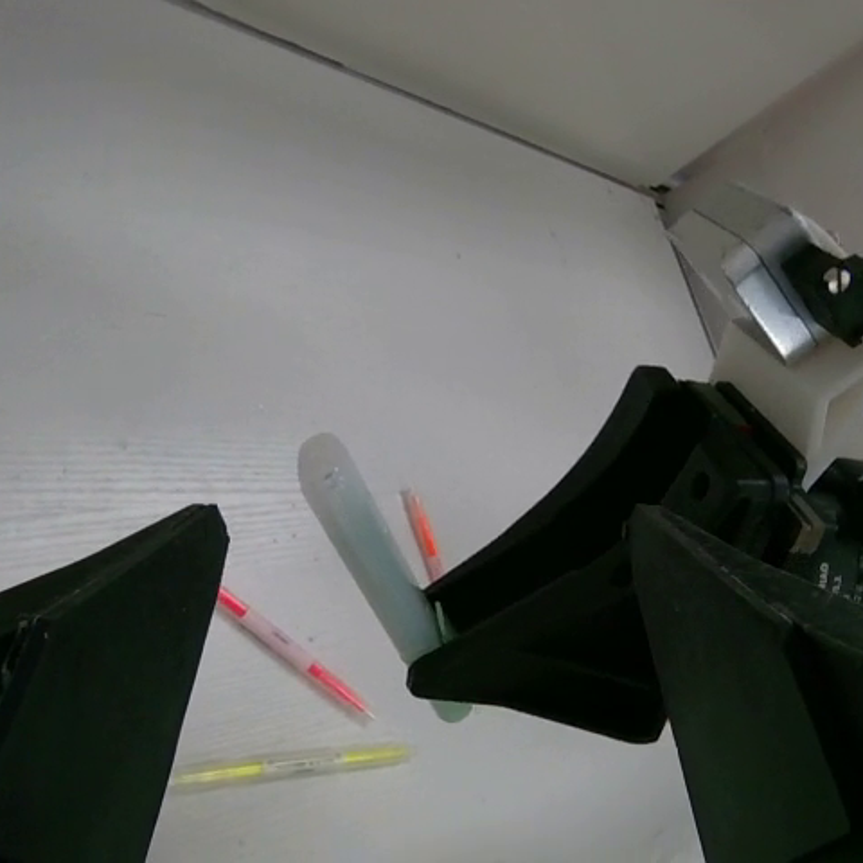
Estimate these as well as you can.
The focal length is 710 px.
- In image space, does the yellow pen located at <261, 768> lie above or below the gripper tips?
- Below.
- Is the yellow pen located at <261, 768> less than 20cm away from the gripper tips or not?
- Nope.
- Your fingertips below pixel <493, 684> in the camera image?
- Nope.
